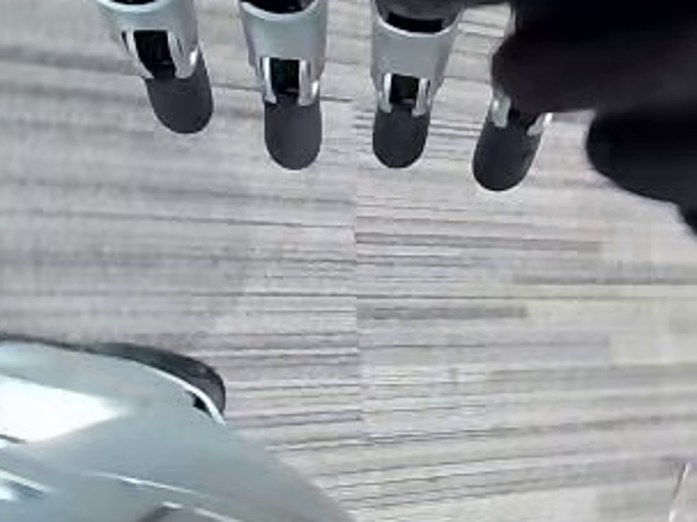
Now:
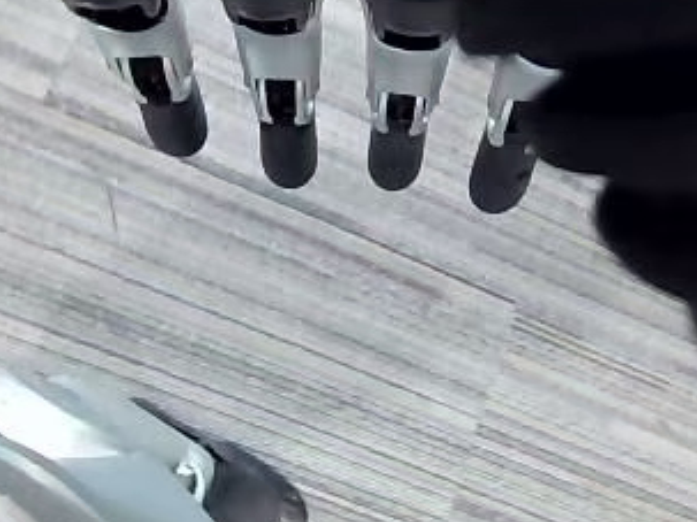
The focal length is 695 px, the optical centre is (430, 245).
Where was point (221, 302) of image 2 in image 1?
[44, 199]
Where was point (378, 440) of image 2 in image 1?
[265, 281]
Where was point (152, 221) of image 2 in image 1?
out of view
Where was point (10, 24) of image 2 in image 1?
out of view
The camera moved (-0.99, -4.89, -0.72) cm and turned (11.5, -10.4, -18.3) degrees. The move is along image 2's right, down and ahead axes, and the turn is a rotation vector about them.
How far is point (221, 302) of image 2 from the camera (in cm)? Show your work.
Match in image 1: (44, 199)
Lens distortion: small
With the camera's turn undone = (44, 199) rotated by (-11.5, 10.4, 18.3) degrees = (206, 245)
Disparity in y = 245 - 302 = -57 px
Pixels from centre = 245 - 245 = 0 px
Depth = (focal length * move down - pixels from centre * move ahead) / disparity = (695 * (-4.89) - 0 * (-0.72)) / (-57) = (-3398.55 - 0) / (-57) = -3398.55 / (-57) = 59.6 cm
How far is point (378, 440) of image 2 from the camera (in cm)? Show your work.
Match in image 1: (265, 281)
Lens distortion: small
With the camera's turn undone = (265, 281) rotated by (-11.5, 10.4, 18.3) degrees = (365, 385)
Disparity in y = 385 - 440 = -55 px
Pixels from centre = 385 - 245 = 140 px
Depth = (focal length * move down - pixels from centre * move ahead) / disparity = (695 * (-4.89) - 140 * (-0.72)) / (-55) = (-3398.55 - (-100.8)) / (-55) = -3297.75 / (-55) = 60.0 cm
